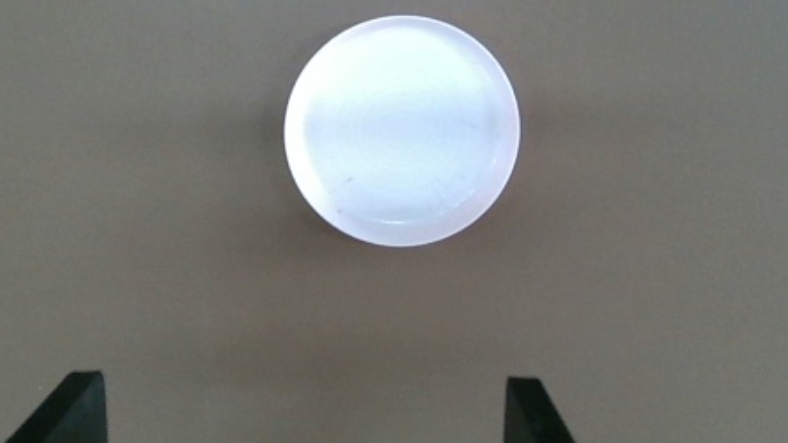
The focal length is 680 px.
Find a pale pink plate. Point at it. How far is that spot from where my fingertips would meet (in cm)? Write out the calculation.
Where the fingertips would meet: at (311, 392), depth ≈ 16.4 cm
Pale pink plate: at (401, 130), depth ≈ 54.6 cm
Ahead = object depth - fingertip depth = 54.6 - 16.4 = 38.2 cm
Right of the fingertips ≈ 4.7 cm
Down from the fingertips ≈ -7.1 cm
Straight-line distance = √(ahead² + right² + down²) = √(38.2² + 4.7² + (-7.1)²) = 39.1 cm
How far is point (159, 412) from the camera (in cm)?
60.1
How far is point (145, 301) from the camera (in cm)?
58.0
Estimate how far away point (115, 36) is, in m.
0.53
